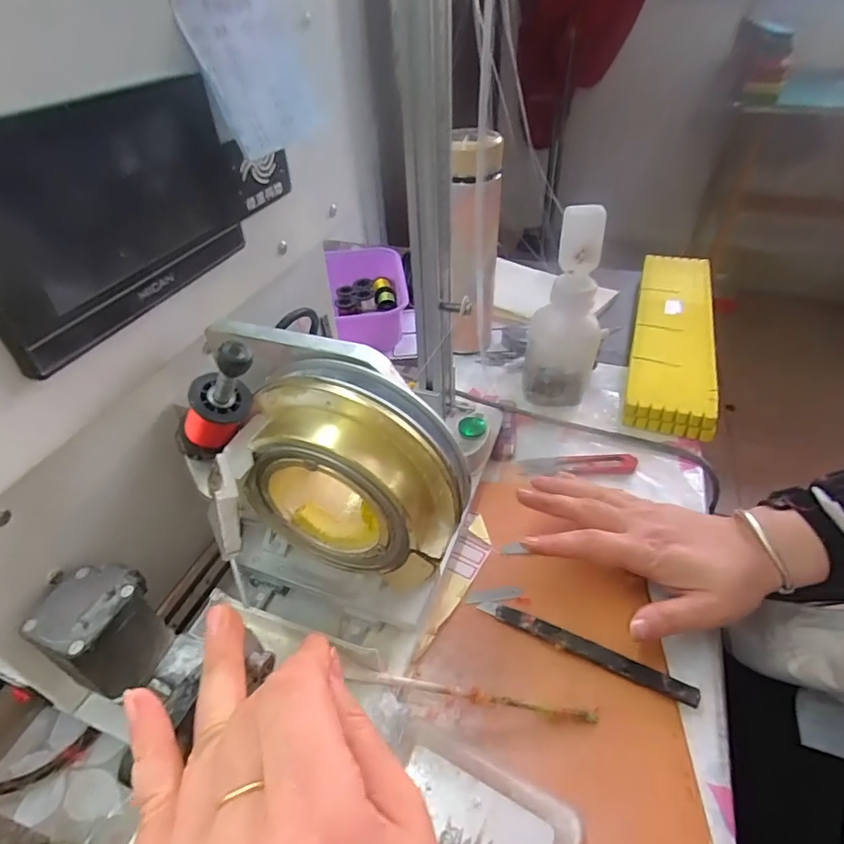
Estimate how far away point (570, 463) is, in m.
0.455
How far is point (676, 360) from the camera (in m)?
0.583
